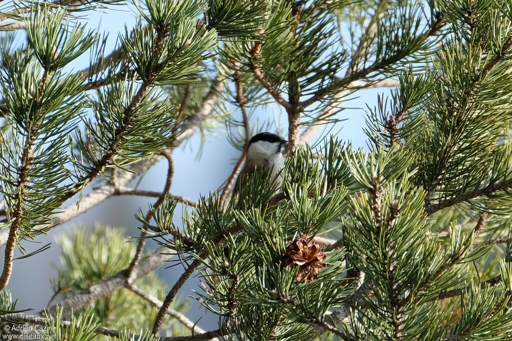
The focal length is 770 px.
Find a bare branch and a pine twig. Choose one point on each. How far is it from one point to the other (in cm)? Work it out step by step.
Bare branch: pixel (111, 283), depth ≈ 64.5 cm
Pine twig: pixel (247, 133), depth ≈ 65.0 cm
Gap across the image ≈ 17.1 cm
Depth gap = 65.0 − 64.5 = 0.5 cm
Straight-line distance = √(gap across the image² + depth gap²) = √(17.1² + 0.5²) = 17.1 cm
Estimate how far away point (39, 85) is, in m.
0.427
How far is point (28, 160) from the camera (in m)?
0.435
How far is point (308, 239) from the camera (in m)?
0.401
